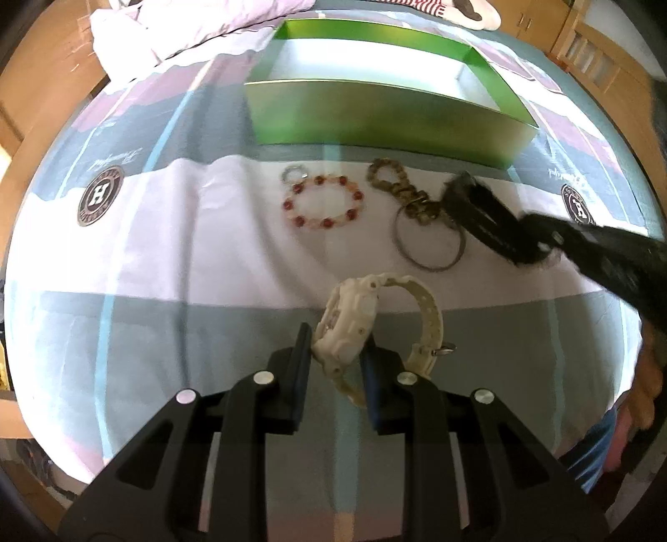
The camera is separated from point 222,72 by 274 mm.
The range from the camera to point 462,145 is 209 mm.
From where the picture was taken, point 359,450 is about 136 mm away.
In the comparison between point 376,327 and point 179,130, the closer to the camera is point 376,327.
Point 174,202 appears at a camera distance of 190 mm.
